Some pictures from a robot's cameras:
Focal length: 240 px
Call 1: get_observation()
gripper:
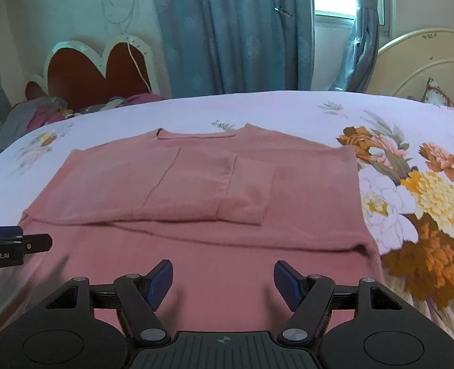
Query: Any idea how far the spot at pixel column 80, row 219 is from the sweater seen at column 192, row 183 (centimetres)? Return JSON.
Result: {"value_cm": 15.6}
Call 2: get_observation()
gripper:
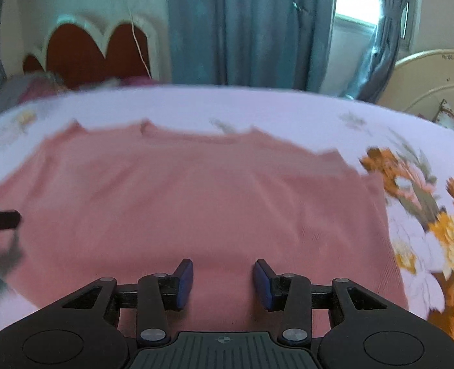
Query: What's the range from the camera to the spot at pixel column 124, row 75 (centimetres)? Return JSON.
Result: {"value_cm": 132.5}
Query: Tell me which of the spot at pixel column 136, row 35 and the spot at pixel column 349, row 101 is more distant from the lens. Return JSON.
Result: {"value": "spot at pixel column 136, row 35"}
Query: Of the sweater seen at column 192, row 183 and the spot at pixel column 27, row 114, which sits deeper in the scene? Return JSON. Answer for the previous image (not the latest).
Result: {"value": "spot at pixel column 27, row 114"}
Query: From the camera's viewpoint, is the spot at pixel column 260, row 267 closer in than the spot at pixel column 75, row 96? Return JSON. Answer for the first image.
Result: {"value": true}
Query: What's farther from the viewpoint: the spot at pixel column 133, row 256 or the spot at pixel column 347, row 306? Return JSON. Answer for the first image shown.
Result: {"value": "spot at pixel column 133, row 256"}
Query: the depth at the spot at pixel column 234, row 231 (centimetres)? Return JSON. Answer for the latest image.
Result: {"value_cm": 19.4}
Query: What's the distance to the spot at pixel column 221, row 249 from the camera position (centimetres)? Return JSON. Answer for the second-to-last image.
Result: {"value_cm": 22.0}
